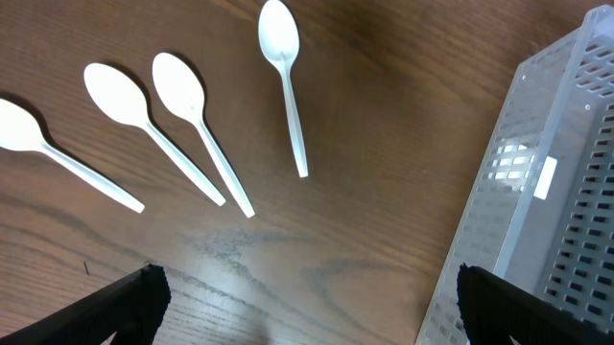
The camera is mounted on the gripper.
In the gripper frame, what is the left/right and up/down move toward the white spoon at (278,32), in inches? Just the number. Use signs: + is right and up. (-1.1, 2.5)
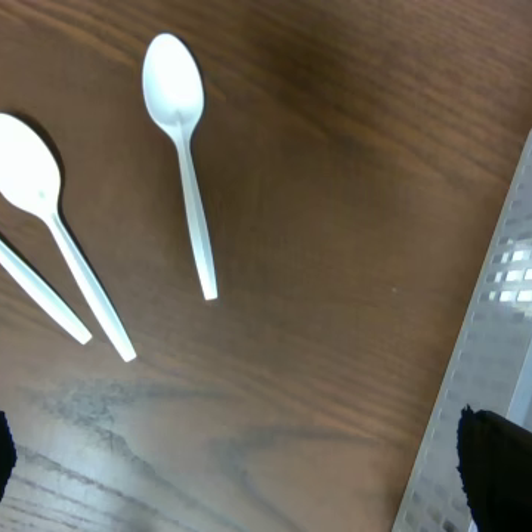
In the gripper frame, what is the left/right and up/down move toward the white spoon at (172,73), in inches? Just the number. Positive means right and up. (-1.4, 1.9)
